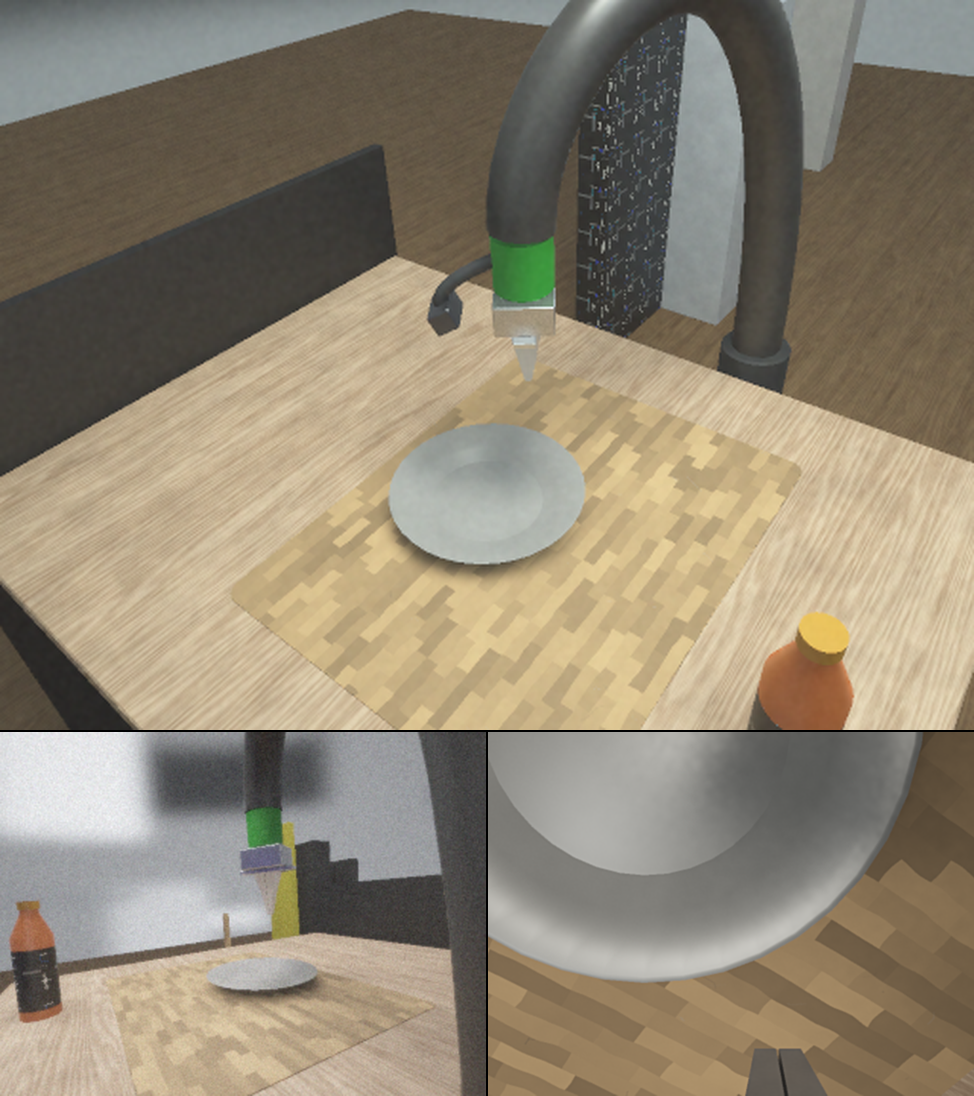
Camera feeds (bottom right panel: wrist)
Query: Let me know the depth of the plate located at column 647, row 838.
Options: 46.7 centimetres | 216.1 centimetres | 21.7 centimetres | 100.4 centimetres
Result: 21.7 centimetres
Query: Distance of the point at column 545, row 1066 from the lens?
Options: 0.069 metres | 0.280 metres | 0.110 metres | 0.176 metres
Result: 0.280 metres
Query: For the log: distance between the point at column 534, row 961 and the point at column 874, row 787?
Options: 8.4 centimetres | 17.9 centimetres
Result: 17.9 centimetres
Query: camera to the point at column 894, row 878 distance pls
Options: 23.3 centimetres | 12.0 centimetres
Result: 23.3 centimetres
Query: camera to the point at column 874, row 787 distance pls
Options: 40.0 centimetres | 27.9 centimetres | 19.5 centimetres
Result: 19.5 centimetres
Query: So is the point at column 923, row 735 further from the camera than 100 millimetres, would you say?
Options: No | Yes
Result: Yes
